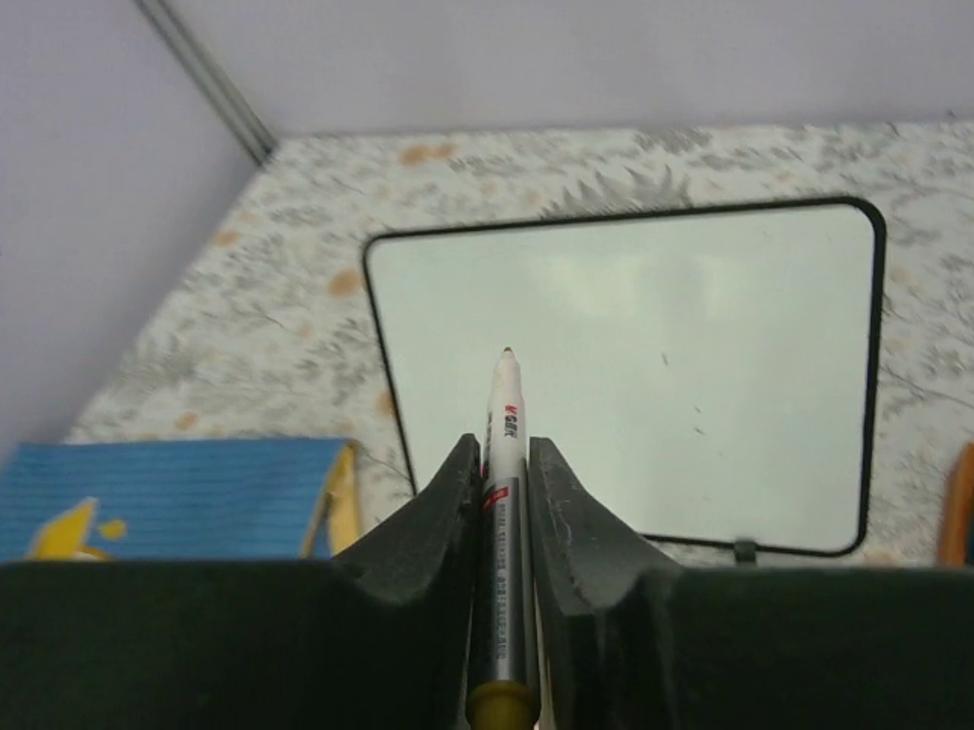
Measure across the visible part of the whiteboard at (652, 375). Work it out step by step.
Physical size: about 29.2 cm
Endpoints: (390, 375), (874, 375)
Size in the image = 874 - 390 = 484 px
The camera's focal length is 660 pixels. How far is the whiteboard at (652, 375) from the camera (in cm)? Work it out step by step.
Depth = focal length * physical size / size in the image = 660 * 29.2 / 484 = 39.8 cm
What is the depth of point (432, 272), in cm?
40.8
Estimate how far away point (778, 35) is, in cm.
57.8
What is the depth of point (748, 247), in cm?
33.6
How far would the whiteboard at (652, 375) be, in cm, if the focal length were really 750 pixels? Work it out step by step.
Depth = focal length * physical size / size in the image = 750 * 29.2 / 484 = 45.2 cm
